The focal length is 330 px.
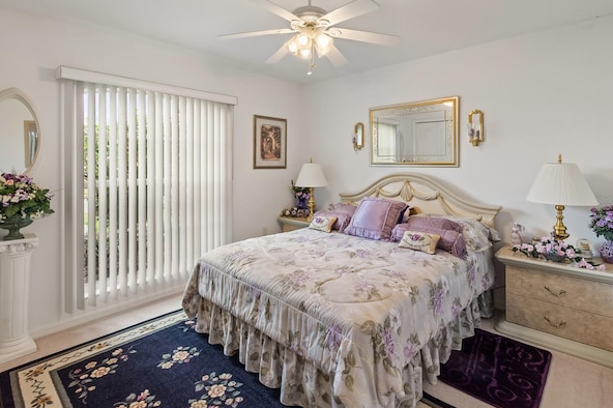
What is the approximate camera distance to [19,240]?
2397 mm

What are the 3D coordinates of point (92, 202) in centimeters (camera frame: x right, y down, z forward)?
(-189, -1, 289)

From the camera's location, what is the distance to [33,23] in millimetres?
2577

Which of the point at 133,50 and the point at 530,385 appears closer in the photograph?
the point at 530,385

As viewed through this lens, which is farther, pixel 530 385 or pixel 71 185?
pixel 71 185

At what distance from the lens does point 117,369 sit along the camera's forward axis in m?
2.26

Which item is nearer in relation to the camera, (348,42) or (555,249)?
(555,249)

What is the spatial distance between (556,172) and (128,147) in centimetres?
366

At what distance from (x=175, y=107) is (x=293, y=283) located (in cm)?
238

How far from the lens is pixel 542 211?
9.84ft

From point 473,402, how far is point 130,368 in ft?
7.29

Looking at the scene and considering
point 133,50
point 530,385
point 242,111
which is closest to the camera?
point 530,385

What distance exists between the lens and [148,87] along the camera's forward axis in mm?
3109

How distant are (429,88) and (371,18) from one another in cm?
129

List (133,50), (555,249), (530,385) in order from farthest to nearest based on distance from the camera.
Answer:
1. (133,50)
2. (555,249)
3. (530,385)

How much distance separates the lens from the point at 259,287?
2.14 meters

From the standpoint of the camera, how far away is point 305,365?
73.1 inches

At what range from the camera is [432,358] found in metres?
2.16

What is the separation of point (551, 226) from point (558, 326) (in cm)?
88

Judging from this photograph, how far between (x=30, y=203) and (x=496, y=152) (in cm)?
399

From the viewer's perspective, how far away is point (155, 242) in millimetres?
3351

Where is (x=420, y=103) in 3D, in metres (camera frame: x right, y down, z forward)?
(1.26, -1.12, 3.64)

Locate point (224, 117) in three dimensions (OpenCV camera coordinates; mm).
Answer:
(-968, -1017, 3850)
